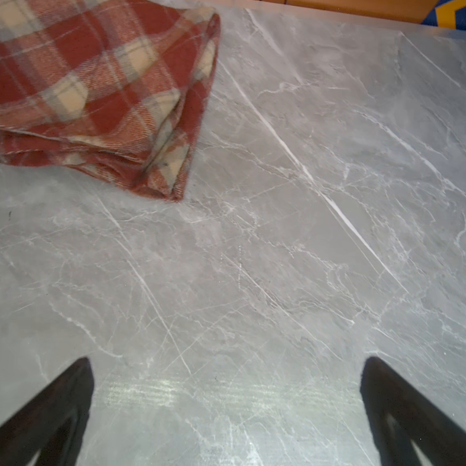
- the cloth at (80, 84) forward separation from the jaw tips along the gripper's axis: 24cm
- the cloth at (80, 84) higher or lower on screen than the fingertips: higher
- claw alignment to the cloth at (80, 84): left by 15cm; up by 8cm
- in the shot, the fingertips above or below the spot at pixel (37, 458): above
